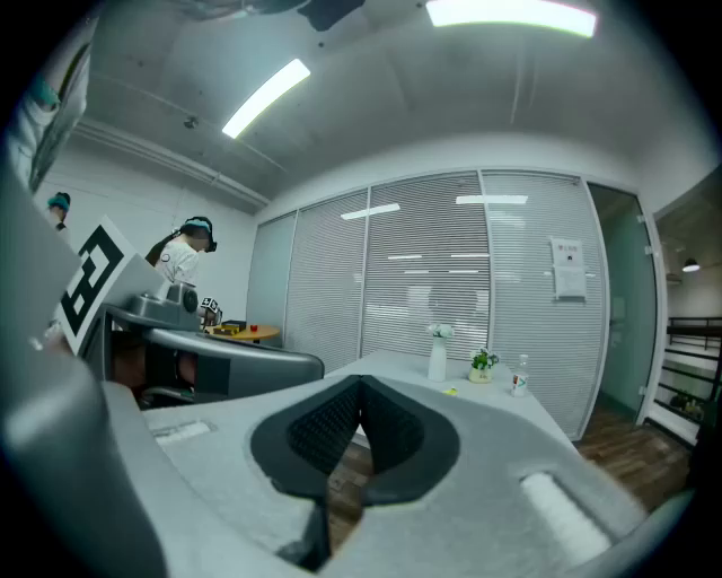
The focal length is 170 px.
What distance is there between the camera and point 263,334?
1616 mm

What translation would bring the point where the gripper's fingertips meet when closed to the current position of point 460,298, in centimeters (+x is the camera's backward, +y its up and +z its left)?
(-115.2, -1.6, -79.7)

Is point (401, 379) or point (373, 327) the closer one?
point (401, 379)

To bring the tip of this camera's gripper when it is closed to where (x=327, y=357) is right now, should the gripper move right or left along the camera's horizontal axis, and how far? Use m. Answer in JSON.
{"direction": "left", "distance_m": 0.374}

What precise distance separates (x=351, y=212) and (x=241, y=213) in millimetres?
2350

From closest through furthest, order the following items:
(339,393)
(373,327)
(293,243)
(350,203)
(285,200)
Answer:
(339,393) → (373,327) → (350,203) → (293,243) → (285,200)

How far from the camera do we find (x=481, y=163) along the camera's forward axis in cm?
123.1

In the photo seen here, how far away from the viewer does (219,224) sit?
7.578ft

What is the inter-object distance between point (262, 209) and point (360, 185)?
7.126ft

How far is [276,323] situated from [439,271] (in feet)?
7.003

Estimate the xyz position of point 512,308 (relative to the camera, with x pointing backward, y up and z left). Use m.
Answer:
(-1.057, -0.145, -1.156)

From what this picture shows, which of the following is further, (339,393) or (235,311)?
(235,311)

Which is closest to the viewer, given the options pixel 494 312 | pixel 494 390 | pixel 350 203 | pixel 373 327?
pixel 494 390

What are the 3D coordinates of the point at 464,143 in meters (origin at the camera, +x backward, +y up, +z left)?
(-1.317, 1.556, -1.082)

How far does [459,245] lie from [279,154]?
324.3cm

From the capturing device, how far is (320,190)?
6.977ft

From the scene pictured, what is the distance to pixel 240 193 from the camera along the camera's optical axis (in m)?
2.350

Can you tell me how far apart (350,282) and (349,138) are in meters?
2.233

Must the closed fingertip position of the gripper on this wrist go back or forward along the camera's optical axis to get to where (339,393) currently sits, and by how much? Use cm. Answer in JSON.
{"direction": "back", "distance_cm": 2.3}

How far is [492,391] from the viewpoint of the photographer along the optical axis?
0.617 meters

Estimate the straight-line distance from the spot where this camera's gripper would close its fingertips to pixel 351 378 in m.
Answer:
0.006

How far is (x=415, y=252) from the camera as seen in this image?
1470 mm

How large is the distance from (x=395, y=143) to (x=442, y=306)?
1.985 m

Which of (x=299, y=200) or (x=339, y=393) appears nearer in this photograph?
(x=339, y=393)

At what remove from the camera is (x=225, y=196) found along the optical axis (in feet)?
7.713

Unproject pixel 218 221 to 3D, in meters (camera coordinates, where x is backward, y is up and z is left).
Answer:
(-2.289, 1.170, 2.475)

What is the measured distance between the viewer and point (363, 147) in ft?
6.236
